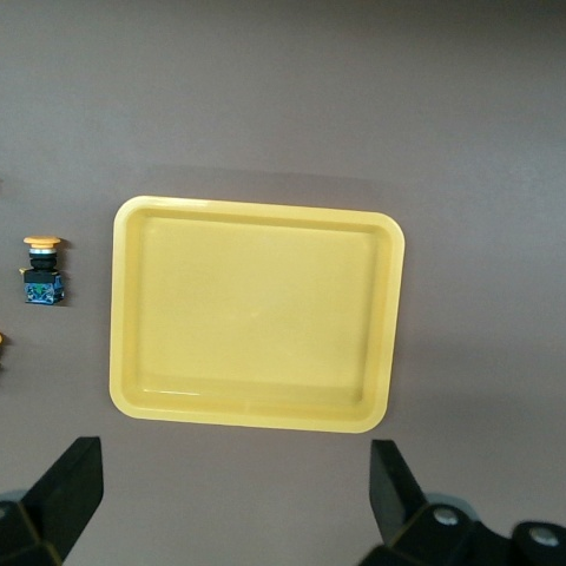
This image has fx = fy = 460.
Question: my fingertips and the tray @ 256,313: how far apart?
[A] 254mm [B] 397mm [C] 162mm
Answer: [B]

